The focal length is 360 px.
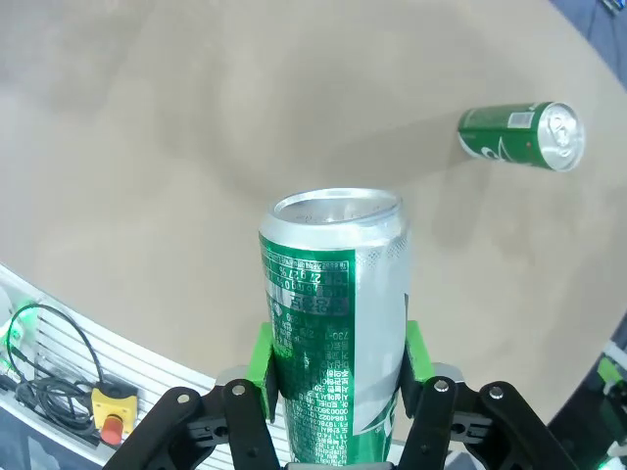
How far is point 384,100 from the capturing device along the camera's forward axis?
1.036 feet

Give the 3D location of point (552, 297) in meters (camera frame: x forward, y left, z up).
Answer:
(0.397, -0.322, -0.075)

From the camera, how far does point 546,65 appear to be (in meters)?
0.313

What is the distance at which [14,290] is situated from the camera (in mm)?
459

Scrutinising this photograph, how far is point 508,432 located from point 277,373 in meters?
0.081

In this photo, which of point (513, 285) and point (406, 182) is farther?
point (513, 285)

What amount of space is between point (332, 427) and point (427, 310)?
295 millimetres

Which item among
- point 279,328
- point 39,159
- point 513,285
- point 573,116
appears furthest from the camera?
point 513,285

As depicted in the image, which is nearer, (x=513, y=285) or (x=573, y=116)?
(x=573, y=116)

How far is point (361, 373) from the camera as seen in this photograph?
0.354 ft

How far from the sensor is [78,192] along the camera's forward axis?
0.312m

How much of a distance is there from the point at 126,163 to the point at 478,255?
383 millimetres

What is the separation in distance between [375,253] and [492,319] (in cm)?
37.3

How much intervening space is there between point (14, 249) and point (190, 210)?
0.244m

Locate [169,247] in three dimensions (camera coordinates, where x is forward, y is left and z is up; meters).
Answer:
(0.337, 0.142, -0.006)

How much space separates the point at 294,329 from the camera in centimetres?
10.8

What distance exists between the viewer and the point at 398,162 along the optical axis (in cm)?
33.3

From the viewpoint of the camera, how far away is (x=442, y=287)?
0.375m

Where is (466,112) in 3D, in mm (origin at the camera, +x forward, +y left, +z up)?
(323, -158, 132)

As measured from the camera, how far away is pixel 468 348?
1.323 feet

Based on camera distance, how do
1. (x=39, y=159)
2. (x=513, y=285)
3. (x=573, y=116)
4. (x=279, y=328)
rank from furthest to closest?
(x=513, y=285) > (x=39, y=159) > (x=573, y=116) > (x=279, y=328)

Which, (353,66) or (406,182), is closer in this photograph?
(353,66)

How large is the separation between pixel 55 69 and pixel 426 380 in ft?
1.368
